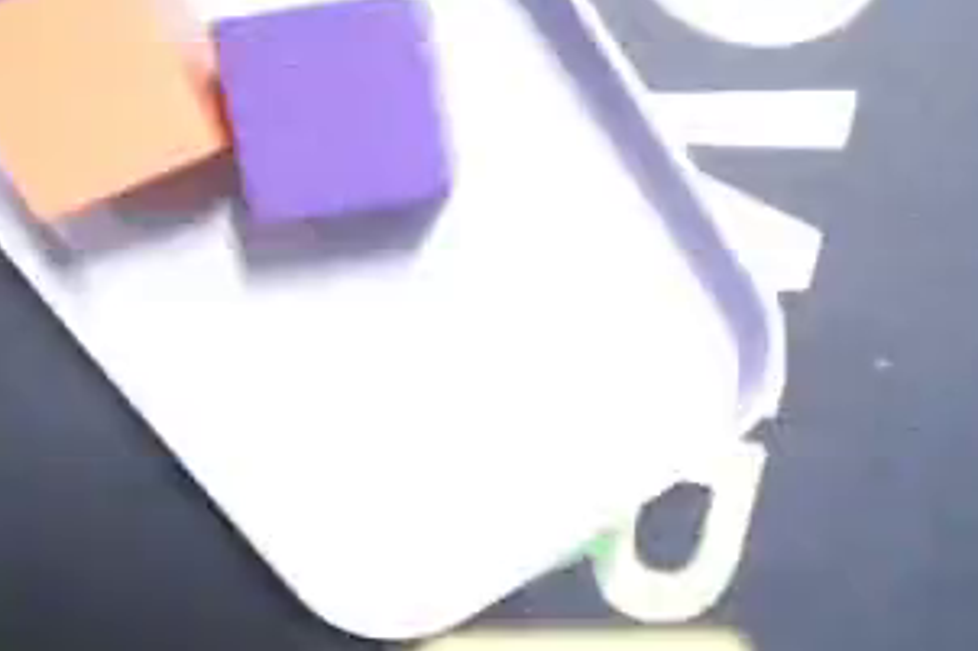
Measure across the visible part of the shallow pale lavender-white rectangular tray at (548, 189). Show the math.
Actual size ~ 8.8 cm
Edges: (115, 378), (598, 19)
Size in the image = sqrt((598 - 115)**2 + (378 - 19)**2) = 602 px
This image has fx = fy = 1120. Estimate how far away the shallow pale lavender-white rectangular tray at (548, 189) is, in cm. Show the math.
Distance from the camera = focal length * actual size / size in the image = 1120 * 8.8 / 602 = 16.4 cm
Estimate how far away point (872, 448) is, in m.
0.184
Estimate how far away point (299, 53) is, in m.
0.140
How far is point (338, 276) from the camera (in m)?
0.169
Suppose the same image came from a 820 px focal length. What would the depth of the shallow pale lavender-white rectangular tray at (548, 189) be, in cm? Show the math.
Distance from the camera = focal length * actual size / size in the image = 820 * 8.8 / 602 = 12.0 cm
